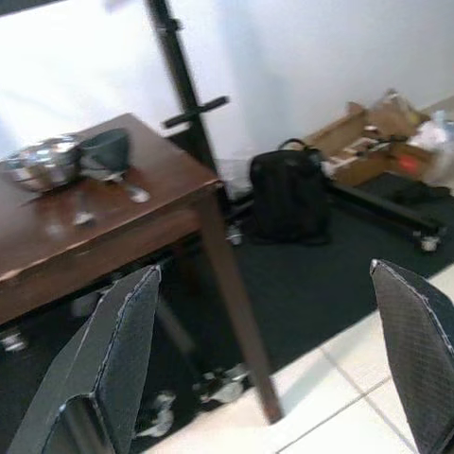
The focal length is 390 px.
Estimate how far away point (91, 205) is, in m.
0.61
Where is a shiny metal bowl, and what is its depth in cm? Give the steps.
Pixel: (44, 165)
Endpoints: (12, 178), (78, 152)
Span in pixels = sqrt((78 - 12)^2 + (178 - 152)^2) = 71 px
Actual span ≈ 12.1 cm
Depth = focal length * actual span / span in pixels = 390 * 12.1 / 71 = 66.5 cm
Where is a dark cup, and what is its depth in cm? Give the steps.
Pixel: (105, 150)
Endpoints: (81, 154), (129, 149)
Span in pixels = sqrt((129 - 81)^2 + (154 - 149)^2) = 48 px
Actual span ≈ 8.3 cm
Depth = focal length * actual span / span in pixels = 390 * 8.3 / 48 = 67.4 cm
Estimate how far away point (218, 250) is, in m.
0.62
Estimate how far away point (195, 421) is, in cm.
94.7
